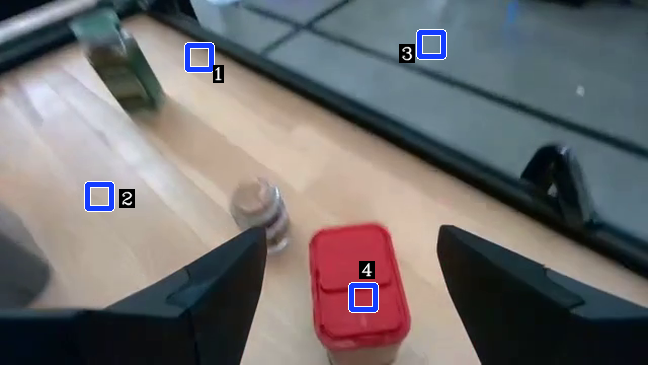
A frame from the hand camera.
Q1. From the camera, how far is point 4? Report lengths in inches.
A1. 6.3

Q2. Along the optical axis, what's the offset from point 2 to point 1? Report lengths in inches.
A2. 5.5

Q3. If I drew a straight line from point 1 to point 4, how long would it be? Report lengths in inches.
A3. 17.1

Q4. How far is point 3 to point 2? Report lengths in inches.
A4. 77.0

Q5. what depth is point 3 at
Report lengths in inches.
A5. 74.5

